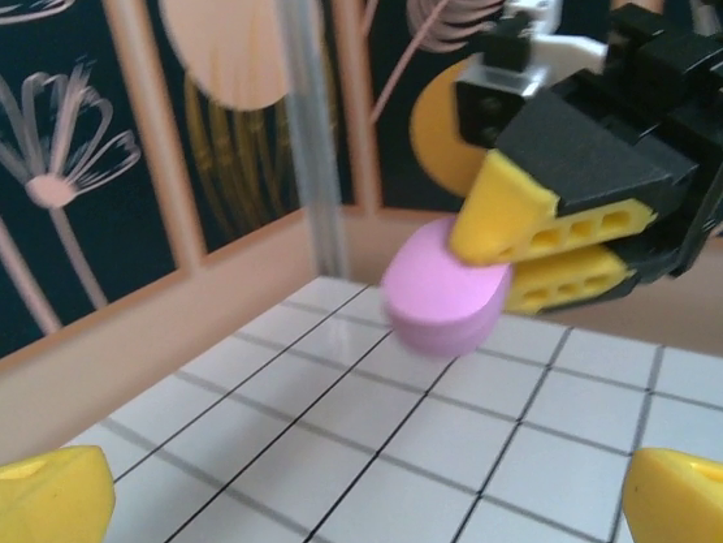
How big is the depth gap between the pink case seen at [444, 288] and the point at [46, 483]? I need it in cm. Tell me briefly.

10.2 cm behind.

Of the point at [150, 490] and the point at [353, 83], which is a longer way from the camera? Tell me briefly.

The point at [353, 83] is the farther one.

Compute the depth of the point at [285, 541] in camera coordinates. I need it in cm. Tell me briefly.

Its depth is about 39.6 cm.

